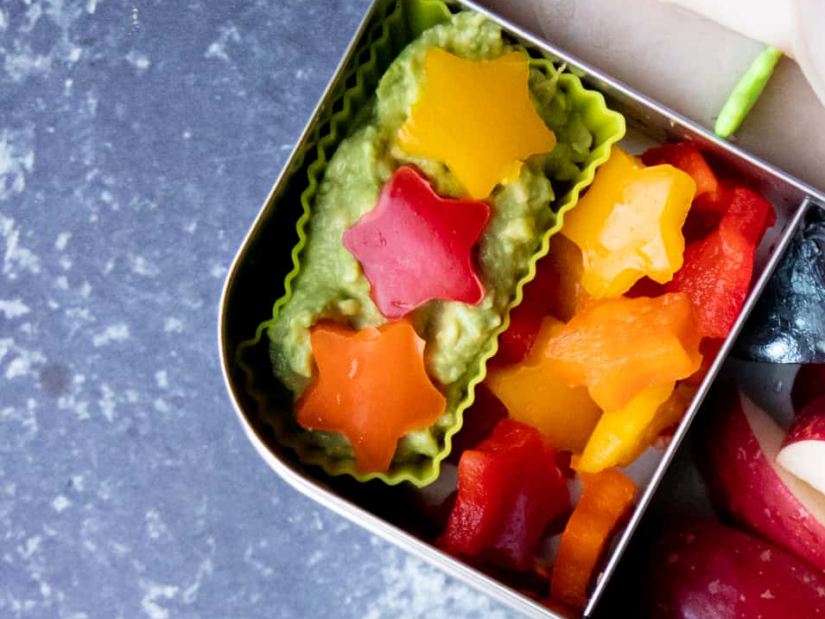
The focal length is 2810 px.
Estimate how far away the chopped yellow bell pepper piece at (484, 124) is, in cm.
54.4
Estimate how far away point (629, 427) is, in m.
0.560
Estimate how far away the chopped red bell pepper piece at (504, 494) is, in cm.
56.3
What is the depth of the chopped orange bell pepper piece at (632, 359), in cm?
55.6
